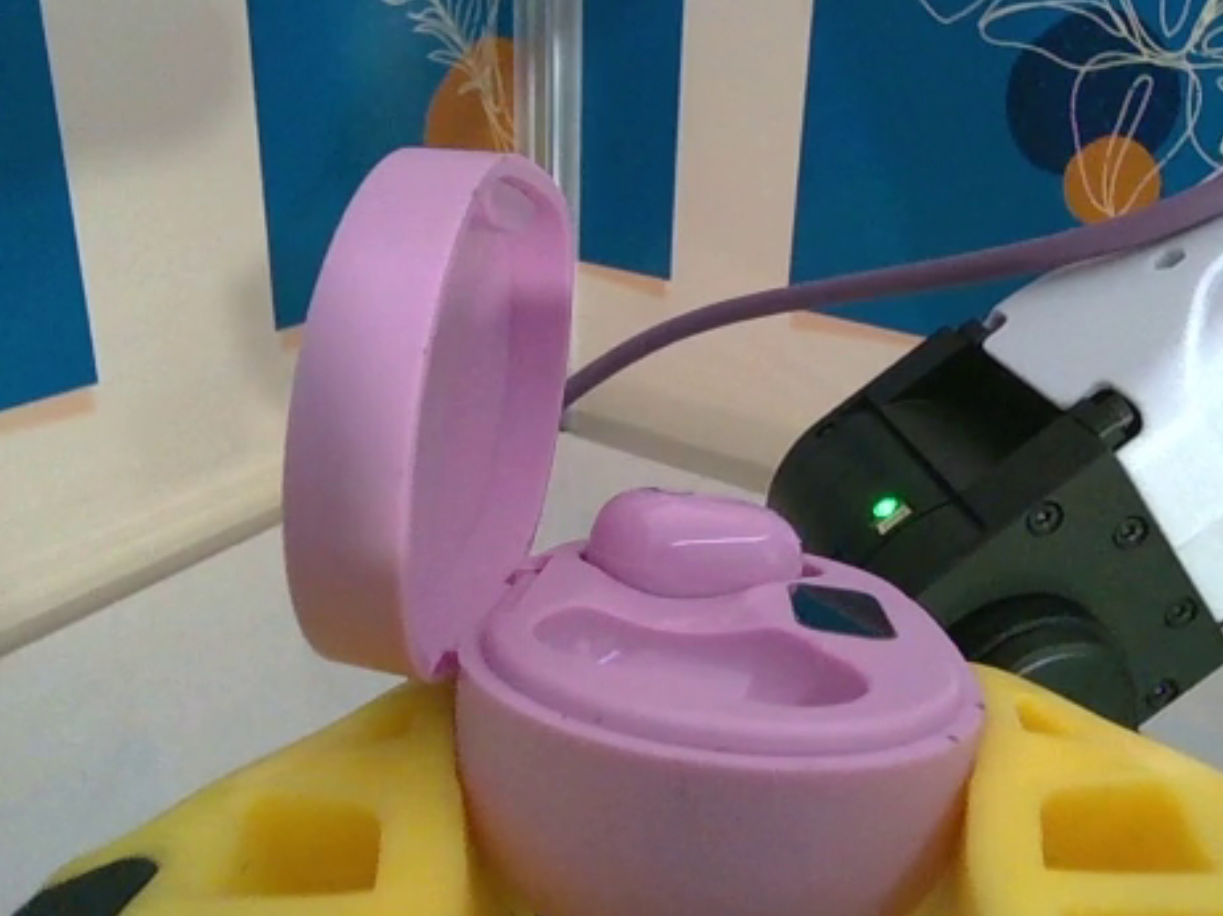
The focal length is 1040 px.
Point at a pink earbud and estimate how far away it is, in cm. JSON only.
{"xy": [671, 546], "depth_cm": 8.8}
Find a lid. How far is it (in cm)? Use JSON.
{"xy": [401, 369], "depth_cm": 7.4}
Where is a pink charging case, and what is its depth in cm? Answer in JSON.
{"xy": [718, 732], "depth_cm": 6.6}
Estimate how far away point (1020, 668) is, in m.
0.165
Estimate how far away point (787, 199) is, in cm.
81.4
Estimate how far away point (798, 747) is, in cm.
6.6
